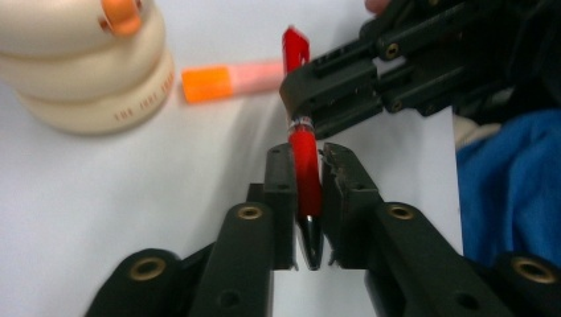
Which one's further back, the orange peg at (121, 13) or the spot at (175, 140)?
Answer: the spot at (175, 140)
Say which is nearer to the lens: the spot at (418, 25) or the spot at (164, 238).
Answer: the spot at (418, 25)
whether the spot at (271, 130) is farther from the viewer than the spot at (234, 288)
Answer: yes
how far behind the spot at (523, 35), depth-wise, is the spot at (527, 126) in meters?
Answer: 0.161 m
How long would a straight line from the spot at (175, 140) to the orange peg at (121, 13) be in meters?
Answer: 0.088 m
